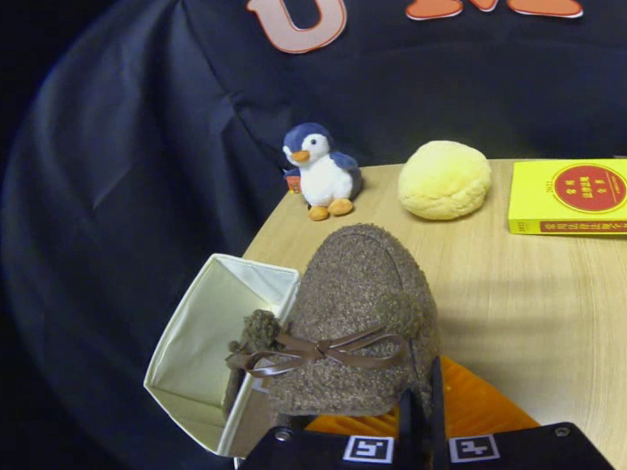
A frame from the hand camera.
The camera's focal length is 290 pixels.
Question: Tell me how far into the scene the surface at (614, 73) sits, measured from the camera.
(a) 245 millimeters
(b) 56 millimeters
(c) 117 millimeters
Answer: a

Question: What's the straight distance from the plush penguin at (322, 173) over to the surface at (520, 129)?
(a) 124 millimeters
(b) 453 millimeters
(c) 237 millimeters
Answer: b

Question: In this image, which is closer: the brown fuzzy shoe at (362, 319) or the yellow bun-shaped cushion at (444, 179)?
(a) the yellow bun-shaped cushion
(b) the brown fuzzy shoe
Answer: b

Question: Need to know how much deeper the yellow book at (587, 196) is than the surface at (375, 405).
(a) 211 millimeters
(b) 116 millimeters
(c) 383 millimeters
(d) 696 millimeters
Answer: a

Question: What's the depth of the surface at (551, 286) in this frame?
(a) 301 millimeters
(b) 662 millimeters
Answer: a

